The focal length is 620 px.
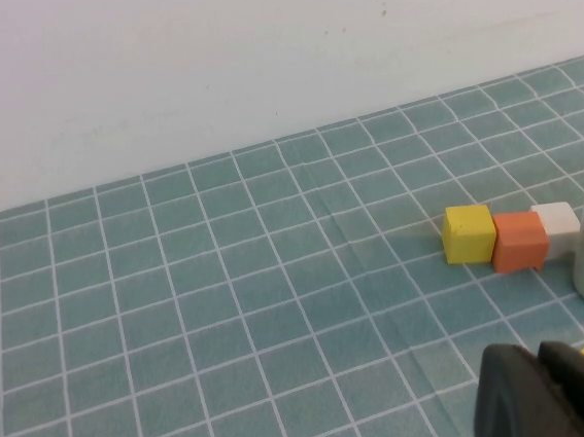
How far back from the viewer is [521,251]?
50.6cm

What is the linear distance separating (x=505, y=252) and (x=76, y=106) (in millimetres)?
401

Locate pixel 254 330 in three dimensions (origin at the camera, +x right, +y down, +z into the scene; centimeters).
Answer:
(-3.0, 9.0, 50.2)

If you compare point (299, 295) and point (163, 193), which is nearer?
point (299, 295)

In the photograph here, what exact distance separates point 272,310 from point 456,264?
0.532 feet

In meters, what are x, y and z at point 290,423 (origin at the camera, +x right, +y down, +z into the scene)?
(-0.001, 0.145, 0.442)

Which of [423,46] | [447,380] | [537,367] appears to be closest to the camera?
[537,367]

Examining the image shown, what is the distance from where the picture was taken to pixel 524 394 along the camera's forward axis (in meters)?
0.09

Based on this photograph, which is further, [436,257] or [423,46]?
[423,46]

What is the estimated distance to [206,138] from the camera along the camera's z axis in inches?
25.81

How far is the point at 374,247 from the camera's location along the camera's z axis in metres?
0.56

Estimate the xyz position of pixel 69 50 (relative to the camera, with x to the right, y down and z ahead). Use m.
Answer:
(-0.193, -0.146, 0.551)

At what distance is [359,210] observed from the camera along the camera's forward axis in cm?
59.4

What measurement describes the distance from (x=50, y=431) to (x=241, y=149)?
340mm

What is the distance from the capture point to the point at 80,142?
611 mm

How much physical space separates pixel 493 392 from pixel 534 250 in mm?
433

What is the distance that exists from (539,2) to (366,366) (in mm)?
463

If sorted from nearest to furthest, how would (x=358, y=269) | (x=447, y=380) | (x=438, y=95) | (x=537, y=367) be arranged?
(x=537, y=367) → (x=447, y=380) → (x=358, y=269) → (x=438, y=95)

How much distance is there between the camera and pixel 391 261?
0.54 m

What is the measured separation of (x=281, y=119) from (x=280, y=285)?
0.21m

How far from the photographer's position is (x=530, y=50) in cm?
73.0

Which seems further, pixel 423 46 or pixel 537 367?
pixel 423 46

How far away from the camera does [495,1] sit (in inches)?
26.43
